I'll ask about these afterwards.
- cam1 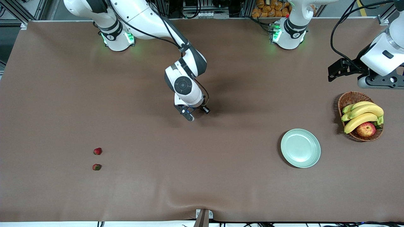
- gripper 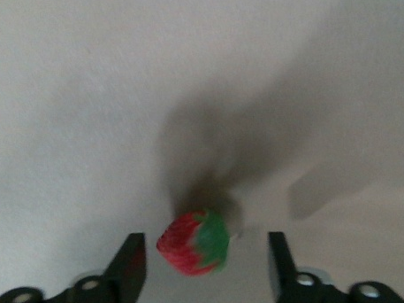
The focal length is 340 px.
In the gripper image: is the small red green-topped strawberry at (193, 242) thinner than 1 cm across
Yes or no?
no

